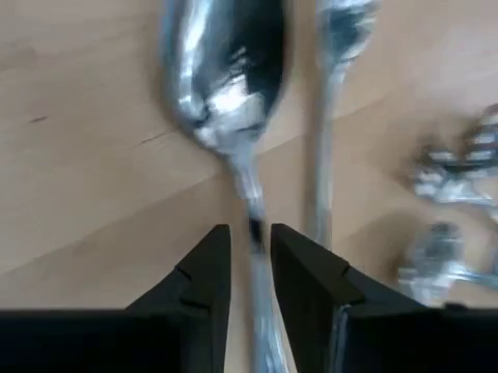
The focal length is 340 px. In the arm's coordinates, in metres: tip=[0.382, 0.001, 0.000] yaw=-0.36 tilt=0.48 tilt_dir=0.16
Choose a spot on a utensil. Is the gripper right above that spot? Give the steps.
Utensil: pixel (346, 16)
Going straight down, the gripper lands at: (238, 236)
Gap right in the image ≈ 0.035 m
Gap up in the image ≈ 0.075 m
Image right, in the arm's axes = (cos(yaw), sin(yaw)) = (cos(-0.36), sin(-0.36)) = (0.936, -0.352)
Image up, in the arm's axes = (-sin(yaw), cos(yaw)) = (0.352, 0.936)
Move = gap right · image right + gap up · image up = 0.035 · (0.936, -0.352) + 0.075 · (0.352, 0.936) = (0.059, 0.058) m
New position = tip + move = (0.382, 0.001) + (0.059, 0.058) = (0.441, 0.059) m
Length of the move = √(0.059² + 0.058²) = 0.083 m
Lined up (within 0.02 m)? 0.083 ≥ 0.02, so no
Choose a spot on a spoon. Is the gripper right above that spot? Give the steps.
Spoon: pixel (223, 34)
Going straight down, the gripper lands at: (238, 236)
Gap right in the image ≈ -0.011 m
Gap up in the image ≈ 0.062 m
Image right, in the arm's axes = (cos(yaw), sin(yaw)) = (cos(-0.36), sin(-0.36)) = (0.936, -0.352)
Image up, in the arm's axes = (-sin(yaw), cos(yaw)) = (0.352, 0.936)
Move = gap right · image right + gap up · image up = -0.011 · (0.936, -0.352) + 0.062 · (0.352, 0.936) = (0.012, 0.062) m
New position = tip + move = (0.382, 0.001) + (0.012, 0.062) = (0.394, 0.063) m
Length of the move = √(0.012² + 0.062²) = 0.063 m
Lined up (within 0.02 m)? 0.063 ≥ 0.02, so no
